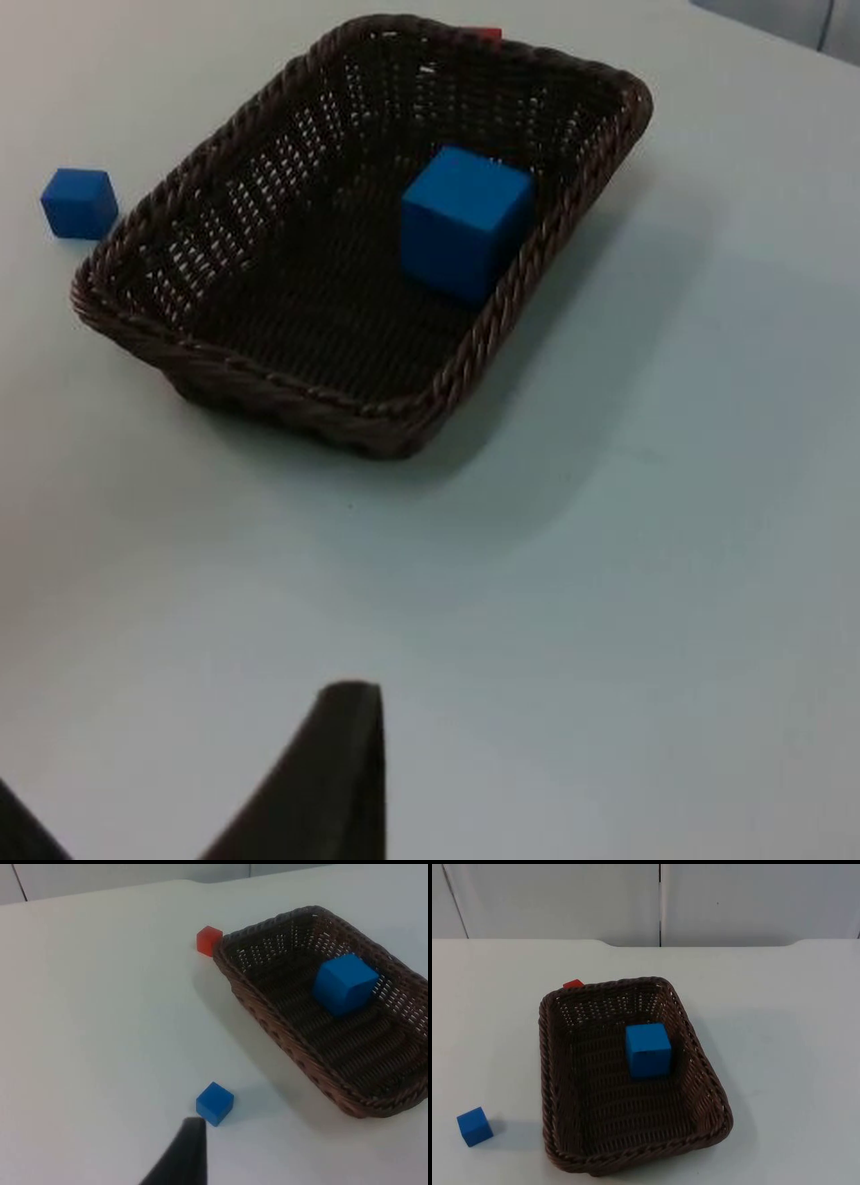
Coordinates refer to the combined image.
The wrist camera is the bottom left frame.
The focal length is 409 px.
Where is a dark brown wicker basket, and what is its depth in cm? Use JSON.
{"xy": [267, 1024], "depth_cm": 46.1}
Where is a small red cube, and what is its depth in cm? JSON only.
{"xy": [208, 939], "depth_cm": 58.3}
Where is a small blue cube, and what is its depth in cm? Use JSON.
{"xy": [214, 1102], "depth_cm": 42.0}
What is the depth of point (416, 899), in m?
0.707
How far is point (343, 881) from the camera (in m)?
0.740
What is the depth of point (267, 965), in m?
0.564
